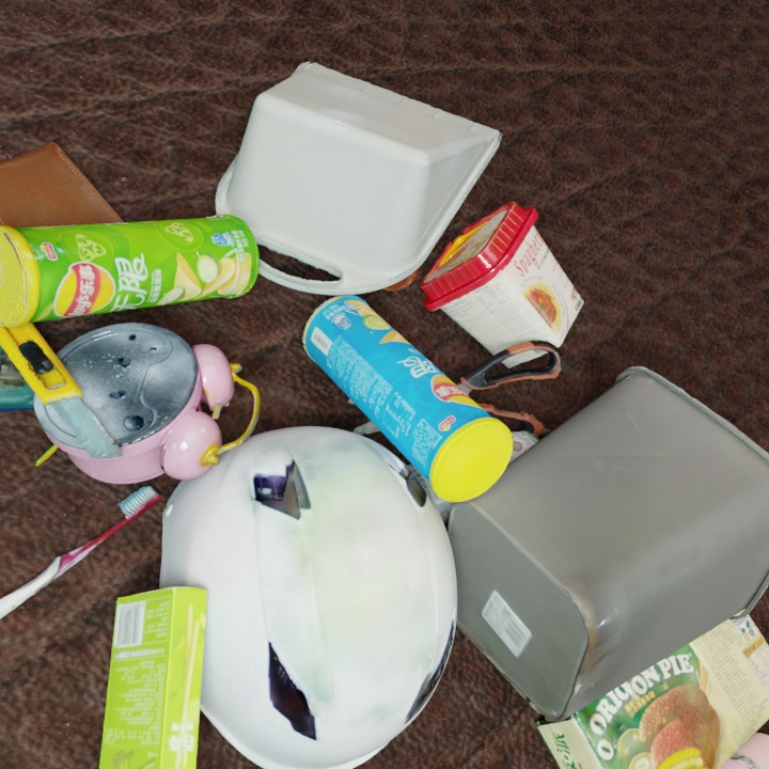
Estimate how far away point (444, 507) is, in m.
0.83
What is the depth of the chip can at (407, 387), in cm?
78.3
